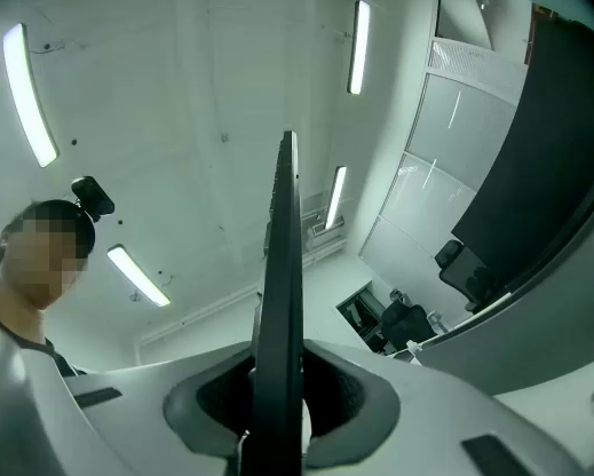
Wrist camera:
Looking through the camera, the spot at (385, 156) is about 2.46 m away.
Looking through the camera, the spot at (242, 211) is about 2.45 m away.
Looking through the camera, the spot at (343, 110) is about 2.57 m away.
Looking through the camera, the spot at (313, 229) is about 3.35 m away.
Looking through the camera, the spot at (229, 324) is about 2.47 m away.
Looking through the camera, the spot at (191, 246) is about 2.20 m away.
From the look of it, the spot at (246, 301) is 2.81 m from the camera.
From the spot at (385, 156) to the spot at (343, 110) it is 1.04 m.
